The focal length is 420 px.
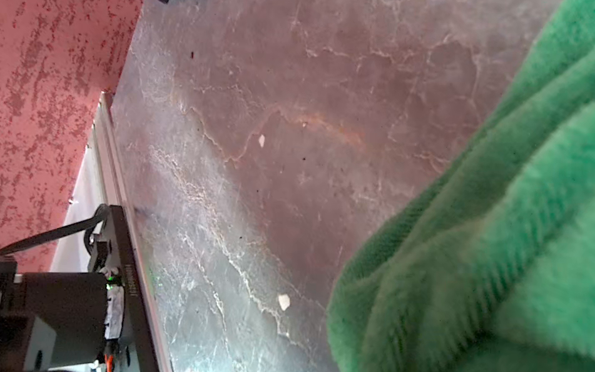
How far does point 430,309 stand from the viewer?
83 millimetres

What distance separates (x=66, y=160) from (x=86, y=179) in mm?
57

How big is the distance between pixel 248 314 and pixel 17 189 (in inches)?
20.70

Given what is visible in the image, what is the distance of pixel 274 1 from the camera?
241 mm

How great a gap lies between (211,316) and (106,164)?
0.32 meters

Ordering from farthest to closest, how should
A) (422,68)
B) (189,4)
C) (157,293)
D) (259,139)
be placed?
(189,4)
(157,293)
(259,139)
(422,68)

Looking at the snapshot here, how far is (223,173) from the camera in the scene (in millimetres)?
264

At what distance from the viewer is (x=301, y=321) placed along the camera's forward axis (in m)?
0.18

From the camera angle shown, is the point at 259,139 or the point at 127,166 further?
the point at 127,166

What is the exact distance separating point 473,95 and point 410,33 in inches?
1.55

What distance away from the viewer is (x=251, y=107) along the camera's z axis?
247 millimetres

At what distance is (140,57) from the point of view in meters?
0.47

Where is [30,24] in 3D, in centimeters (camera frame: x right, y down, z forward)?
(-28.7, -16.8, 52.7)

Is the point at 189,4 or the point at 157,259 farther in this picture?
the point at 189,4

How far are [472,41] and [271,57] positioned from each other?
0.13 m

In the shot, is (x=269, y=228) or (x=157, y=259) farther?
(x=157, y=259)

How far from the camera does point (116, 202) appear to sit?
1.492ft

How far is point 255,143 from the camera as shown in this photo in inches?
9.30

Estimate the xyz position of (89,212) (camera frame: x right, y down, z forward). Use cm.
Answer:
(-23.3, 2.7, 54.8)

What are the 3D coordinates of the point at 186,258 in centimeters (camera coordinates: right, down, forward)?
(-6.8, 4.3, 29.3)

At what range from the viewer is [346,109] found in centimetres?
17.5

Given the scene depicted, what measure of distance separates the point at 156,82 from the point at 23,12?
0.22 m

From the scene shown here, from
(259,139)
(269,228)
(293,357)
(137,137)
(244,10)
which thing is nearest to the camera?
(293,357)
